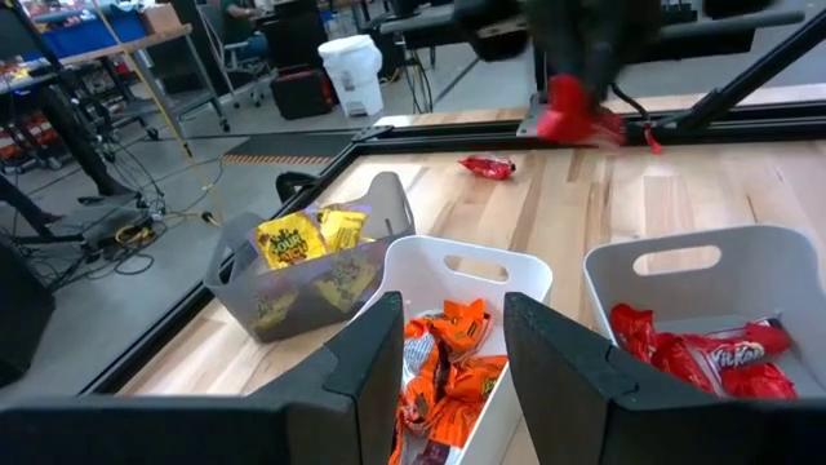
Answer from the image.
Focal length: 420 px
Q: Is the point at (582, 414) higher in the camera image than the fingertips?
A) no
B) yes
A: A
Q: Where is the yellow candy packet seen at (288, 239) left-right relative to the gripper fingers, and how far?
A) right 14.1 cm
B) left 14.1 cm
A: B
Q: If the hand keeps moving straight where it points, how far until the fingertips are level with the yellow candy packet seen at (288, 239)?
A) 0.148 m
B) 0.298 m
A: B
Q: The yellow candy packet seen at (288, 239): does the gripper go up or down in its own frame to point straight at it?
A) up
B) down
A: B
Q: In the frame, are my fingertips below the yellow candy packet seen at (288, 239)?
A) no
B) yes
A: B
